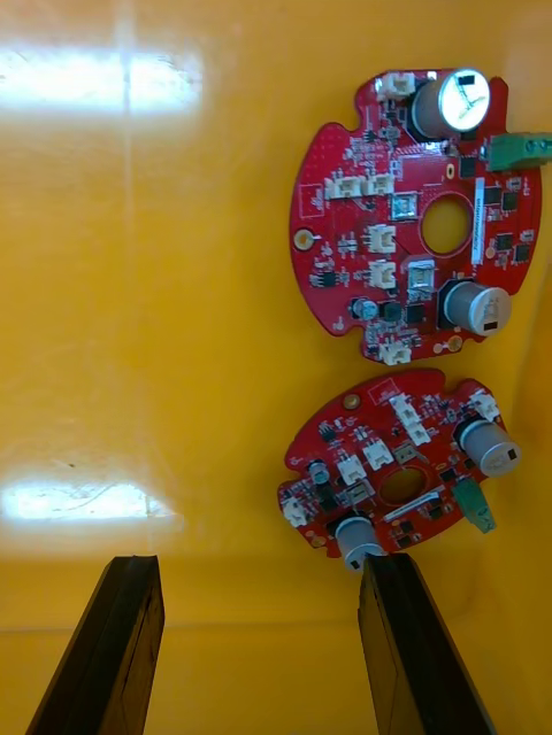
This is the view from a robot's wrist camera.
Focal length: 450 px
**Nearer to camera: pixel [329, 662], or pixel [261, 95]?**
pixel [261, 95]

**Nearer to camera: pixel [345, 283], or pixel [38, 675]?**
pixel [345, 283]

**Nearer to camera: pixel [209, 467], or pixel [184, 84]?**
pixel [184, 84]

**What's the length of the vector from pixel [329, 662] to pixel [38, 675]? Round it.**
13 centimetres

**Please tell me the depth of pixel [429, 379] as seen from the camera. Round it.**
16 centimetres

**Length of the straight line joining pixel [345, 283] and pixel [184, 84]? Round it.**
8 centimetres

